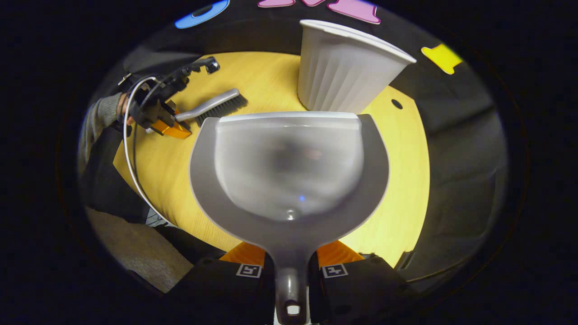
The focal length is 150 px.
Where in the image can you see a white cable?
(128, 162)

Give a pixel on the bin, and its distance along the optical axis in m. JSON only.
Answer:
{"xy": [345, 70], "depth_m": 0.162}

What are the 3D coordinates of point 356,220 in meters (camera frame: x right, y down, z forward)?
(0.057, 0.053, 0.107)

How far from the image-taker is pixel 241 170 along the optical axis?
15.3 cm

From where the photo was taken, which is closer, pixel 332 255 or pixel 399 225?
pixel 332 255

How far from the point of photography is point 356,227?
100 millimetres

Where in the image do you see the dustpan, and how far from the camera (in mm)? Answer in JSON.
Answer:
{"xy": [289, 167], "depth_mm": 156}

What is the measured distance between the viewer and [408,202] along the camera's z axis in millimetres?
258

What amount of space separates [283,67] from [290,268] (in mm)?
545

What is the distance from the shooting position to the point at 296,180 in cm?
15.3

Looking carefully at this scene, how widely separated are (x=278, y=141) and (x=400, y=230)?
35.2 cm

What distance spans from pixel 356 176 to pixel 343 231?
70 mm

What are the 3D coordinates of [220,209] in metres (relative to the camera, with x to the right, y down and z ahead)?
(-0.064, 0.045, 0.116)

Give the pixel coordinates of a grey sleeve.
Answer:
(97,124)

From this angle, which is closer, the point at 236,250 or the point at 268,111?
the point at 236,250

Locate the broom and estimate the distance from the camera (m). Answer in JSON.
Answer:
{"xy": [216, 104], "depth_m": 0.265}

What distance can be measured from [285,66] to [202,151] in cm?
45.2

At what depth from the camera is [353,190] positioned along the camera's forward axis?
0.140 metres

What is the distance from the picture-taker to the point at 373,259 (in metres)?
0.063

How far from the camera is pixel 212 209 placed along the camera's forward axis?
0.109 m

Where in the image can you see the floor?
[135, 253]

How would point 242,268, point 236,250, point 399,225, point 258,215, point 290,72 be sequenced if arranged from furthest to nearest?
point 290,72
point 399,225
point 258,215
point 236,250
point 242,268

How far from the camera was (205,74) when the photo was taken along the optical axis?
36.3cm
